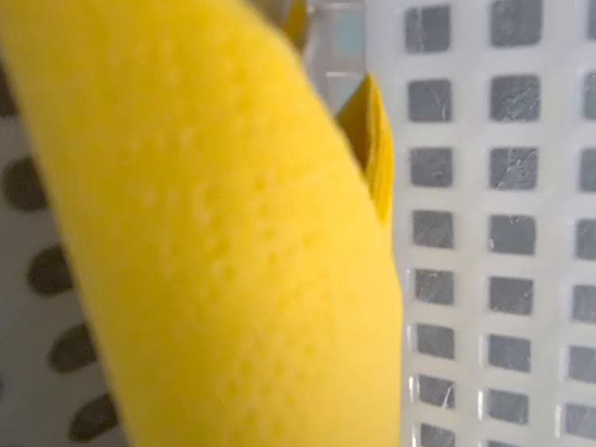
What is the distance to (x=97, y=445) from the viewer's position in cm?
7.8

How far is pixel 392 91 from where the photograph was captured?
90 mm

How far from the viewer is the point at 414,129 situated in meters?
0.090

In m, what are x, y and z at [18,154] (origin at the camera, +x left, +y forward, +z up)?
(0.032, 0.068, 0.007)

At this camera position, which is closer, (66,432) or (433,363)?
(66,432)

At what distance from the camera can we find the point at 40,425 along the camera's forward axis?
0.238 feet

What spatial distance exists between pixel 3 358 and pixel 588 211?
84 millimetres

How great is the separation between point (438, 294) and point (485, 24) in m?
0.045

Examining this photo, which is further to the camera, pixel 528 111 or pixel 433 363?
pixel 433 363

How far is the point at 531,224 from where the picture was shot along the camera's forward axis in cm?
8.4

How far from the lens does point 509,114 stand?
8.1 cm

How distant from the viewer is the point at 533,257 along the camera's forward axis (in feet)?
0.281

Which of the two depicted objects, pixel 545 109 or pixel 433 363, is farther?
pixel 433 363

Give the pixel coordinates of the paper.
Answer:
(211, 279)

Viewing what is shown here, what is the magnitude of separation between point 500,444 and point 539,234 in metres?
0.041

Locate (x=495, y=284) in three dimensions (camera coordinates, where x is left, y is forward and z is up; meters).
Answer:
(-0.036, 0.090, -0.010)

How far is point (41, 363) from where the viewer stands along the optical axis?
0.072 m

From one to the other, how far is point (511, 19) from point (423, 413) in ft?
0.235
